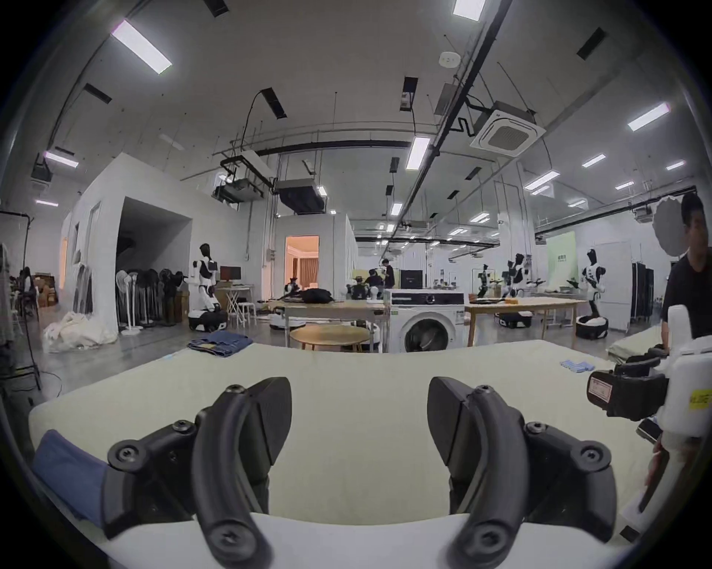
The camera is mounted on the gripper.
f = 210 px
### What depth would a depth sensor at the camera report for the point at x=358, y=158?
about 6.53 m

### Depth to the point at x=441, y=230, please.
about 8.39 m

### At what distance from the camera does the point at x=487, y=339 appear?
about 3.36 m

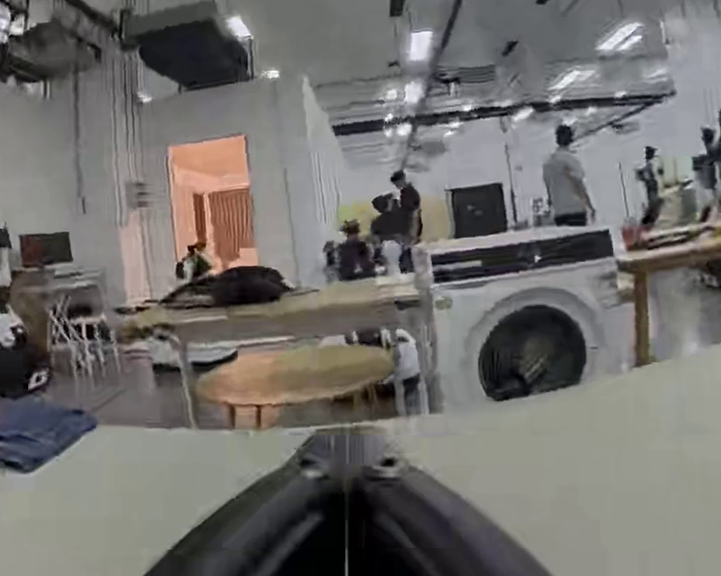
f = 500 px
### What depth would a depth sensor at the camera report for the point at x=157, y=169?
about 6.26 m

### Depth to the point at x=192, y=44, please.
about 4.89 m

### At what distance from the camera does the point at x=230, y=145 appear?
about 6.39 m

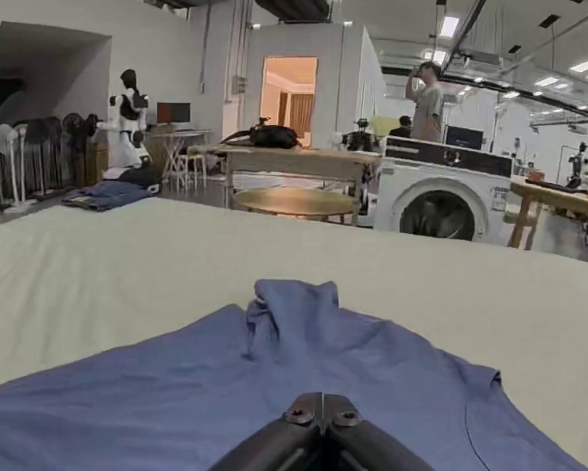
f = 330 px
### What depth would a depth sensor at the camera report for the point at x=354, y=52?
about 5.62 m

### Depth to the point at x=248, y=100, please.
about 6.41 m

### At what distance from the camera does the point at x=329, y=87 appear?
about 5.92 m

